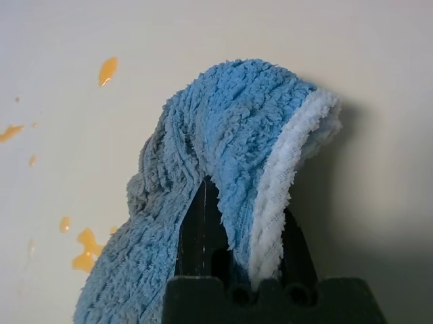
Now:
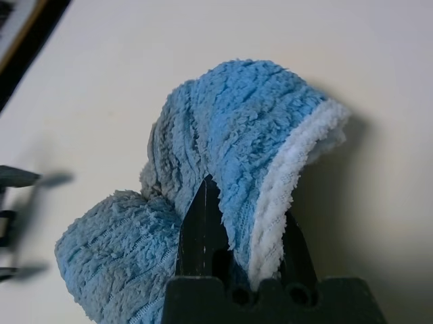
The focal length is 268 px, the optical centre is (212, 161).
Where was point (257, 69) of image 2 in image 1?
moved
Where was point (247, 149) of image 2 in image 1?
moved
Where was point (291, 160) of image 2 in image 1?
moved
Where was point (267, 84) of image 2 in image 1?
moved
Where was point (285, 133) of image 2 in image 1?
moved
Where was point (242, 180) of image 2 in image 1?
moved
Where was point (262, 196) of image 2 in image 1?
moved
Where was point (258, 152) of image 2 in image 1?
moved
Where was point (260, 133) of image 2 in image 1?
moved
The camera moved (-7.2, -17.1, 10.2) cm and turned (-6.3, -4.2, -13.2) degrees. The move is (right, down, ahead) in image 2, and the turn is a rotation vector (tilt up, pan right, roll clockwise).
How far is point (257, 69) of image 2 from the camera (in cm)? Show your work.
In image 1: it moved, so can't triangulate
Estimated depth: about 10.7 cm
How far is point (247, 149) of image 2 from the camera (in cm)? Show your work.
In image 1: it moved, so can't triangulate
Estimated depth: about 8.9 cm
